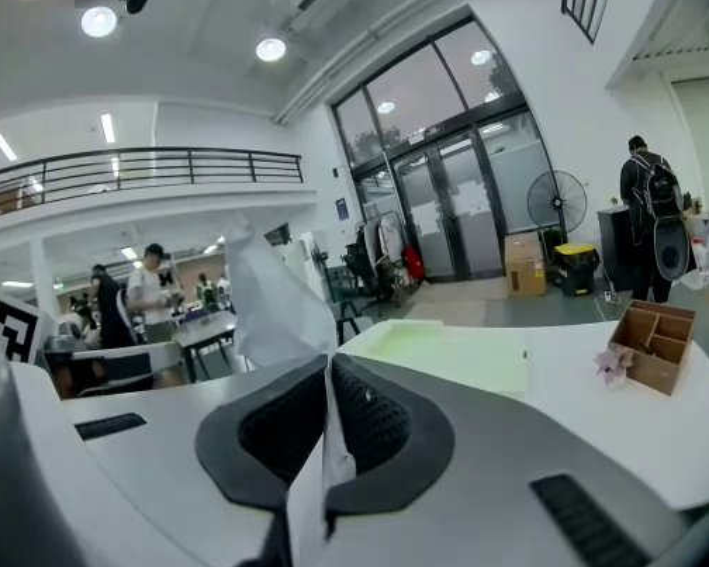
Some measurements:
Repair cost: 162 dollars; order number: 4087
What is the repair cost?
162 dollars
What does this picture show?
A gripper holds a thin white sheet over a white table in a large, high-ceilinged room with glass doors, a balcony and several people in the background.
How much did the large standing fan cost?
Can't tell from the photo.
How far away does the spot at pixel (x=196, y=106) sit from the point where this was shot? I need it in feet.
9.2 ft.
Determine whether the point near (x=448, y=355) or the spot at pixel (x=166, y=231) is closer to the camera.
The point near (x=448, y=355).
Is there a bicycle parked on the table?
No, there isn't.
